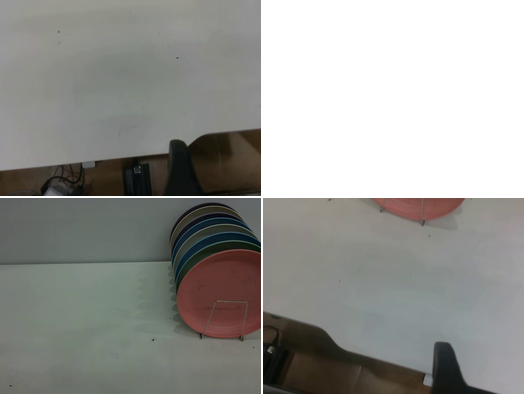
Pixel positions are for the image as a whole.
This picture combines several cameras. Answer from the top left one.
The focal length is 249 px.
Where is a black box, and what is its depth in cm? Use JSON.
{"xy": [136, 179], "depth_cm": 120.4}
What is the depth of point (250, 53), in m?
0.438
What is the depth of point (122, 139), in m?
0.405
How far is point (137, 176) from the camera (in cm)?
120.6
